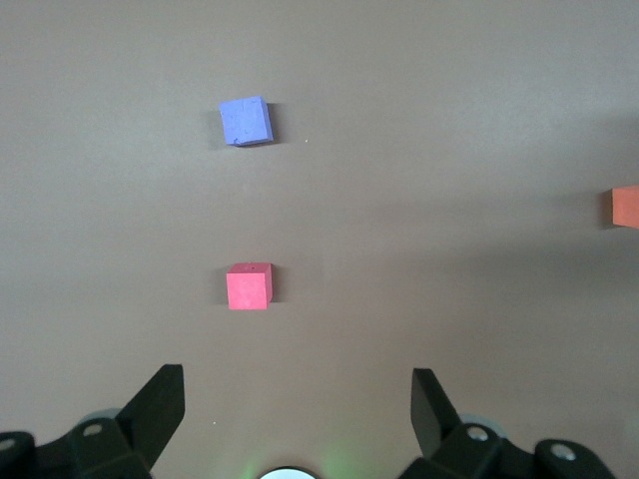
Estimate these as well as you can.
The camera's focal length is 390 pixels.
Input: If a tracker's offset is estimated x minus true x (rightward positive), and it put the estimate on the orange block near (624, 197) when the truth was the purple-blue cube near (245, 115), is the offset negative or positive?
Output: Positive.
Input: If you scatter-plot the objects' pixel coordinates on matplotlib's default y-up axes without inverting them, which of the pinkish-red cube near (250, 283) or the purple-blue cube near (245, 115) is plotted lower?
Output: The purple-blue cube.
Input: From the camera's view, the space between the pinkish-red cube near (250, 283) and the orange block near (624, 197) lies on which side of the orange block near (624, 197), right or left?
Output: Left.
